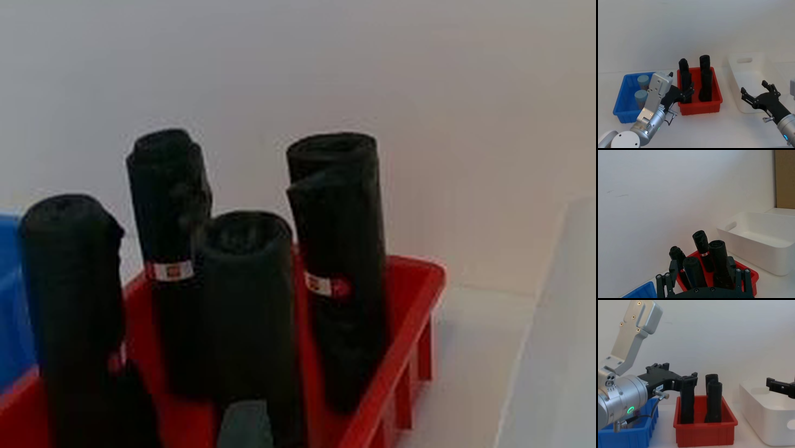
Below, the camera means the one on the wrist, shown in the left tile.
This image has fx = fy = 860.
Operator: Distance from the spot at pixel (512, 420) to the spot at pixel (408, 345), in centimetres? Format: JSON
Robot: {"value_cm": 12.0}
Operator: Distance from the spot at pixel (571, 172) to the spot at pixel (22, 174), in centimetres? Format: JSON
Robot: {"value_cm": 45.5}
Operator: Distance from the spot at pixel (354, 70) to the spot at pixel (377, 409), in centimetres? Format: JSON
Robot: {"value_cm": 26.1}
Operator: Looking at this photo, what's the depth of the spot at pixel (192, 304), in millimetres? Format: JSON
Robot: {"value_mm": 500}
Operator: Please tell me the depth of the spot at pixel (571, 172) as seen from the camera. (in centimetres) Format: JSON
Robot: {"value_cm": 55.0}
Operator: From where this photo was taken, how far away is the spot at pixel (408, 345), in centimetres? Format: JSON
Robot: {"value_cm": 45.0}
